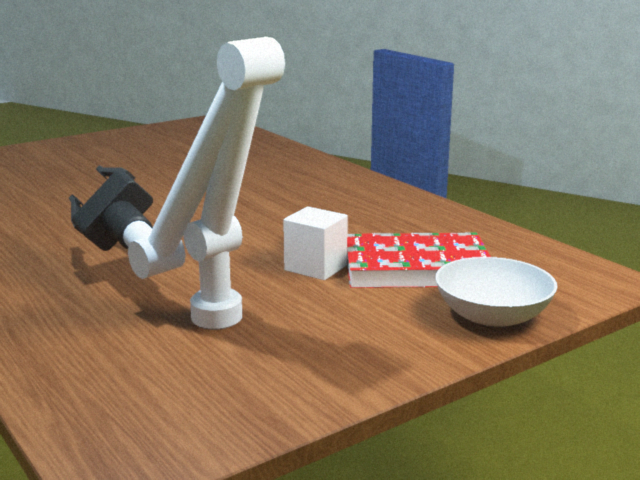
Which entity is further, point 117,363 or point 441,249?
point 441,249

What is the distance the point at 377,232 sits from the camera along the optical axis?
58.47 inches

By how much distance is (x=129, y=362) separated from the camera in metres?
1.065

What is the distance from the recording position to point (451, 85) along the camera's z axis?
2482 millimetres

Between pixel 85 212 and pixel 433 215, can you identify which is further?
pixel 433 215

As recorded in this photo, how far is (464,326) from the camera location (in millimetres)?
1156

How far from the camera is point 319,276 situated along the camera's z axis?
1.298 m

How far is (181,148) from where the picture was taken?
78.38 inches

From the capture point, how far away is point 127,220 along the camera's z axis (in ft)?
3.929

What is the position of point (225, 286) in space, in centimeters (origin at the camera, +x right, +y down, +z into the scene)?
(-12.7, 6.2, 114.3)

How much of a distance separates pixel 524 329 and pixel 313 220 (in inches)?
13.94

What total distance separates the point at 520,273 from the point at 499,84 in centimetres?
252.6

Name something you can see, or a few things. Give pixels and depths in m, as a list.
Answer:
- box (315,243): 1.282 m

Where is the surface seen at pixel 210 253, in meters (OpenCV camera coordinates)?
(-0.142, 0.017, 1.104)

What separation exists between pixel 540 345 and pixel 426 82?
152.6 cm

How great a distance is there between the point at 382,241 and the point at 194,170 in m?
0.416

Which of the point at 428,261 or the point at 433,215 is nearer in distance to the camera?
the point at 428,261

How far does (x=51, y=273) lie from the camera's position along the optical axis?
1.320 meters
